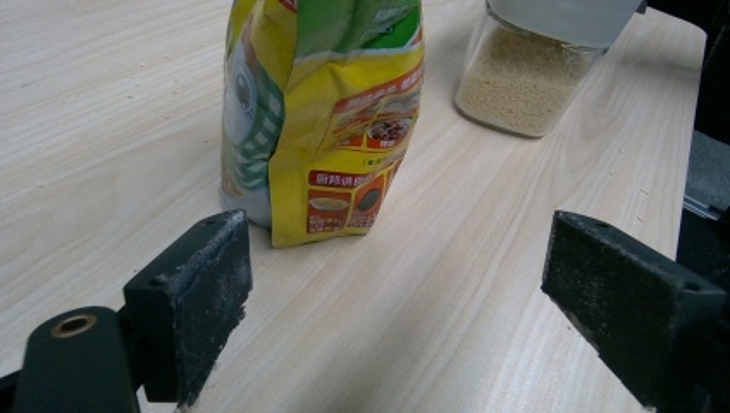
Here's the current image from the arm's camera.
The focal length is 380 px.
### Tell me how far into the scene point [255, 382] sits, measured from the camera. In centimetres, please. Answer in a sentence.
Measured from the camera, point [255, 382] is 13.4 centimetres away.

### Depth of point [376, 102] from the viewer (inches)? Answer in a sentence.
Along the camera's viewing axis, point [376, 102] is 4.3 inches out.

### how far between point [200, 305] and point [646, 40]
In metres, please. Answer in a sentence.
From point [200, 305] to point [646, 40] it is 0.506 metres.

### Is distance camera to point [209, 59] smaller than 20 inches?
Yes

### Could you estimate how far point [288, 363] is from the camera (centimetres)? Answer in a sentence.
Along the camera's viewing axis, point [288, 363] is 14.0 centimetres out.

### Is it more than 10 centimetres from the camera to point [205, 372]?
No

